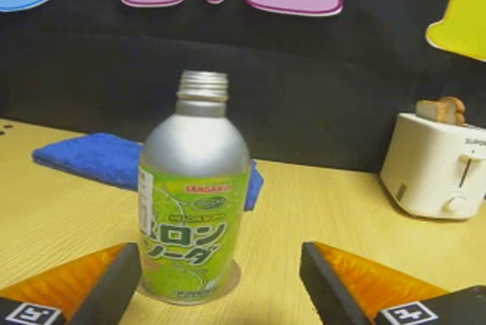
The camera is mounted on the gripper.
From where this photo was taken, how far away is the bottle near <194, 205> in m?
0.179
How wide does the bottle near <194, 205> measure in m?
0.064
